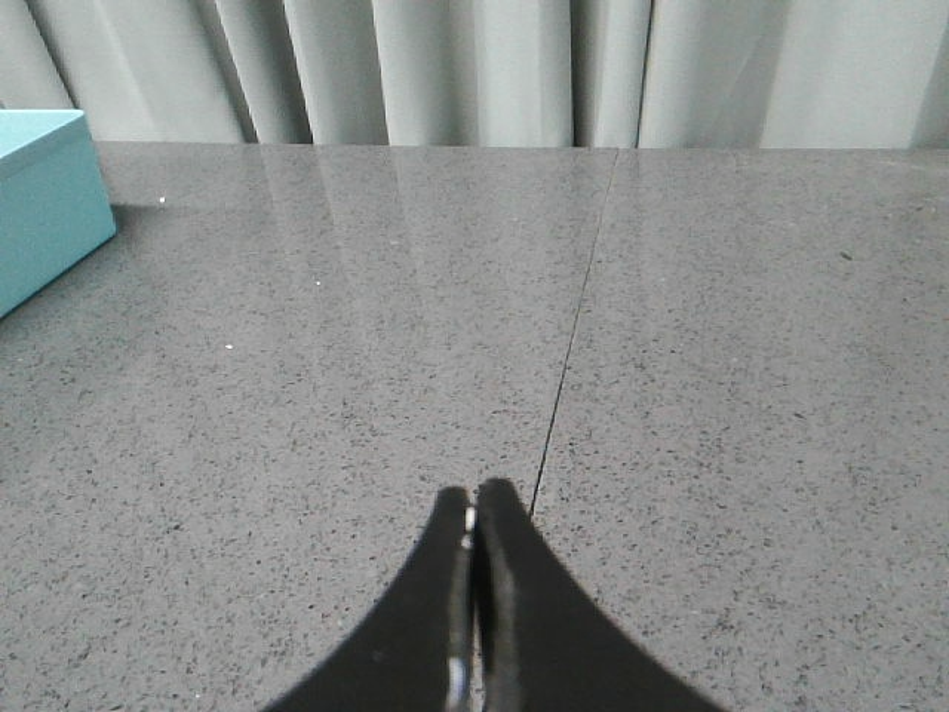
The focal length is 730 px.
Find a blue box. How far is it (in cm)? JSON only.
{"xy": [54, 200], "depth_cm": 54.8}
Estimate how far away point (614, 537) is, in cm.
32.5
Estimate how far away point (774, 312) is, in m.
0.450
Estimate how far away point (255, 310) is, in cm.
50.6
